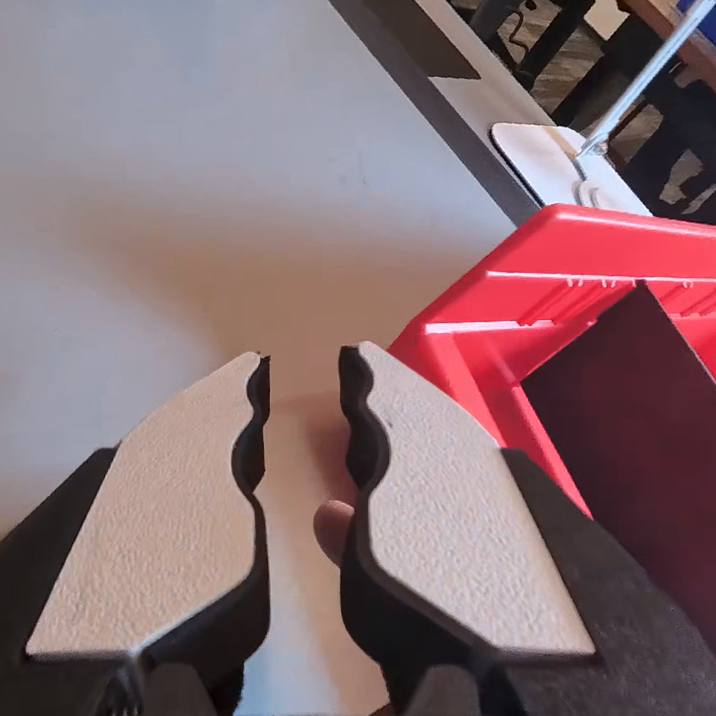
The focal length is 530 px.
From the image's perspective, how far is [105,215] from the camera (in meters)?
0.211

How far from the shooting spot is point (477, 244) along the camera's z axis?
0.347m

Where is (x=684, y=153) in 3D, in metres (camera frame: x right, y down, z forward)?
(1.179, -0.737, 2.130)

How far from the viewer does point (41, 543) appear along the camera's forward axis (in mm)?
71

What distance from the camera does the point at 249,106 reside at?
0.304m

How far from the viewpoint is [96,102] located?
243 millimetres

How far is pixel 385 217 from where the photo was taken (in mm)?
313

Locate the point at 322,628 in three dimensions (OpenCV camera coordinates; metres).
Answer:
(-0.012, 0.088, 0.166)

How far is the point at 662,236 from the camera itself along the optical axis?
207 millimetres

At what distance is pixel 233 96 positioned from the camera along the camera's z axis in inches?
11.81

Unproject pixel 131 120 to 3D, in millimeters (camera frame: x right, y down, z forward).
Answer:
(-108, -110, 248)

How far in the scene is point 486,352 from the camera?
0.740 ft
